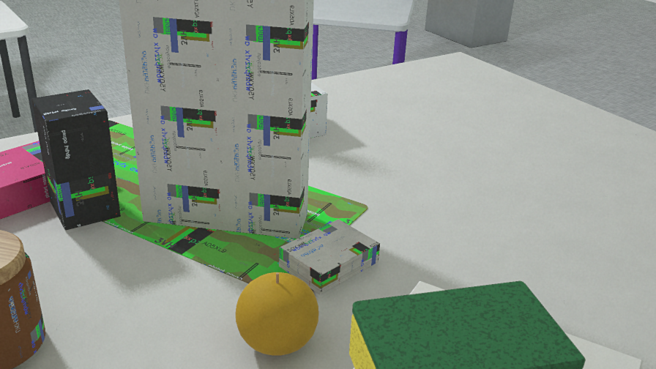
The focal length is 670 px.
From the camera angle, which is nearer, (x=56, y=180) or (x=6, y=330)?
(x=6, y=330)

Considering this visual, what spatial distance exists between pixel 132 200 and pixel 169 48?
235mm

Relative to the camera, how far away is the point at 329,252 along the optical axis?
0.718m

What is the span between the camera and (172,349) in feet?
2.032

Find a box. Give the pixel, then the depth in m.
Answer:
(77, 157), 0.749 m

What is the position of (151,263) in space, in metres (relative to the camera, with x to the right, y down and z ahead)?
(-0.192, 0.086, 0.734)

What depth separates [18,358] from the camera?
0.584 meters

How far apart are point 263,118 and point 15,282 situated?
29.0 centimetres

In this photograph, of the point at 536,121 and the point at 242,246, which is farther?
the point at 536,121

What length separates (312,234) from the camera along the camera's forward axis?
2.449 feet

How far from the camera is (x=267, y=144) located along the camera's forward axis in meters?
0.731

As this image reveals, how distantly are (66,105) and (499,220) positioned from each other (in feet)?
1.747

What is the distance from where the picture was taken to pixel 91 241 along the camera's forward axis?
0.766 meters

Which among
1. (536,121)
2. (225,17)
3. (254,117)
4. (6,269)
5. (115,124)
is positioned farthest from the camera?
(536,121)

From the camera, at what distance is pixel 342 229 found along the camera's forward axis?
29.84 inches

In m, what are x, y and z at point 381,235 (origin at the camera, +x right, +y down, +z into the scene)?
(0.064, 0.061, 0.801)

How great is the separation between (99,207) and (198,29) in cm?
25.4

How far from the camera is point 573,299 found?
0.709 metres
